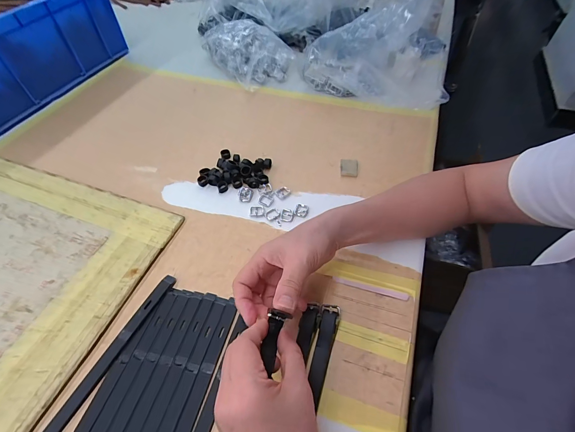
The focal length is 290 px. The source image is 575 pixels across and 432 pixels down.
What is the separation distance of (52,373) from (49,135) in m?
0.487

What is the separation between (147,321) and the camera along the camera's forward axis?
34.6cm

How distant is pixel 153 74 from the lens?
2.385 ft

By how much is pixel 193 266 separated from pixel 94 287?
0.125 metres

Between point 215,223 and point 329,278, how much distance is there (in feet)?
0.620

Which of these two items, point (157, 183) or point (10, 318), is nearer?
point (10, 318)

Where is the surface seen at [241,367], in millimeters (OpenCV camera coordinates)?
(-34, 114, 218)

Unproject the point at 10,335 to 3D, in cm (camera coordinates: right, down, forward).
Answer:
(-32.7, 14.0, 34.3)

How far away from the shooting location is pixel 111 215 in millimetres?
448

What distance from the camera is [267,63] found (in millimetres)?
701

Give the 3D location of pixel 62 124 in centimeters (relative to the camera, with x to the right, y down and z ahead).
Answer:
(-47.5, -19.3, 61.3)

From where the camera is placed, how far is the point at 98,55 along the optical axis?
2.395 feet

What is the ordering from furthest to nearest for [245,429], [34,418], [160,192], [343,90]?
1. [343,90]
2. [160,192]
3. [34,418]
4. [245,429]

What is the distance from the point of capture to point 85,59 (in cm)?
70.3

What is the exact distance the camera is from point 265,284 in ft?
1.118

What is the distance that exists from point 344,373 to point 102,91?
0.776m

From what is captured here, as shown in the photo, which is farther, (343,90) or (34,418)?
(343,90)

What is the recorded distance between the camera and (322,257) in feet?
1.010

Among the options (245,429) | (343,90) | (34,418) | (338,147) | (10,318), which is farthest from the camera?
(343,90)

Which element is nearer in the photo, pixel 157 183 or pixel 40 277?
pixel 40 277

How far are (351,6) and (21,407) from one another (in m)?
1.120

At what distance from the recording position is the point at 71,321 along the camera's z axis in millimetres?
348

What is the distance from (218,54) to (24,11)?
0.379 meters
